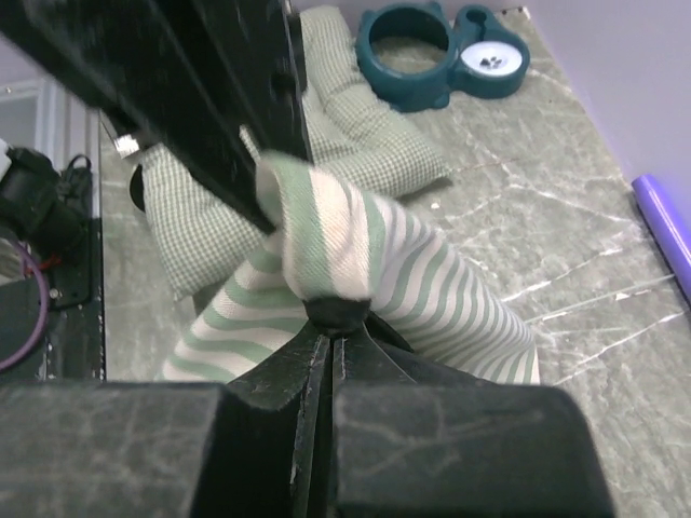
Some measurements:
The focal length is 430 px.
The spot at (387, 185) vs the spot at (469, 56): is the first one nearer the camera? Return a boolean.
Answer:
True
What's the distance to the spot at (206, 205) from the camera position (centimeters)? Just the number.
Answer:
49.3
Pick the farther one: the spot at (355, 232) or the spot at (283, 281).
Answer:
spot at (283, 281)
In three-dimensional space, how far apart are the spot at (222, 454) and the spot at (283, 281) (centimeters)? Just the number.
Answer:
12.3
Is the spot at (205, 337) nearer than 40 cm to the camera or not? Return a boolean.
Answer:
True
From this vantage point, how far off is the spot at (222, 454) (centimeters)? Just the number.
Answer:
3.5
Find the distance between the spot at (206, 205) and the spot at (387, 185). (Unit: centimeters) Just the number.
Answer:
21.7
